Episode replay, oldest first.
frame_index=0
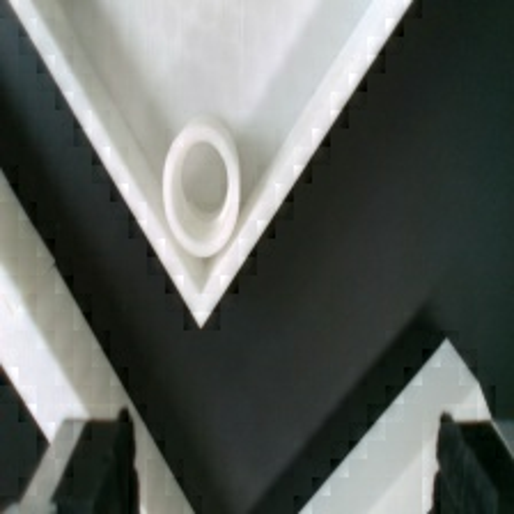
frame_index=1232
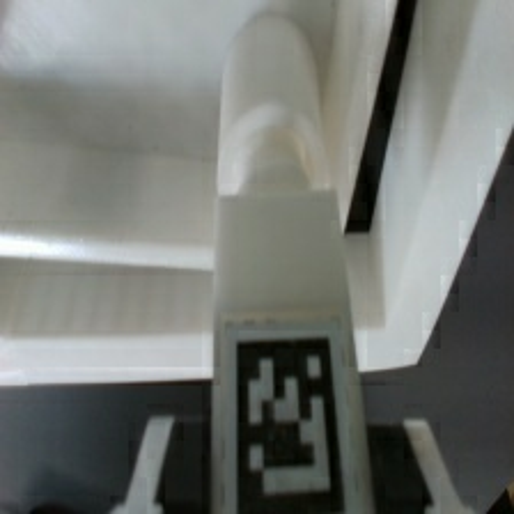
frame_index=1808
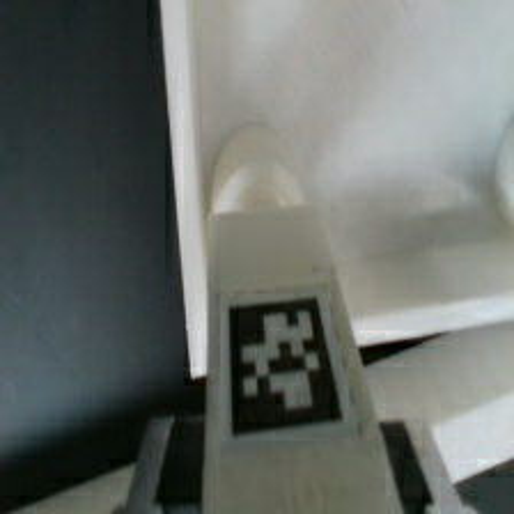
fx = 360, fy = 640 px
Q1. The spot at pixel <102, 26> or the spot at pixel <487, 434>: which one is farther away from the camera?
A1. the spot at pixel <487, 434>

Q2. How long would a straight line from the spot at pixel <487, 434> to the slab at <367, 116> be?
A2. 3.5 inches

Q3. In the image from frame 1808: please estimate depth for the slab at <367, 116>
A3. 5.5 inches

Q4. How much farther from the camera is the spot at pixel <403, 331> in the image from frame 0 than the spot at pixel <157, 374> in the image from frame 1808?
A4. 1.7 inches

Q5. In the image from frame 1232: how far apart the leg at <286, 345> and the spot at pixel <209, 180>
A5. 2.7 inches

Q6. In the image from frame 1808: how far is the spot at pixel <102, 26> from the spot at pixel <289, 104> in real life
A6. 2.6 inches

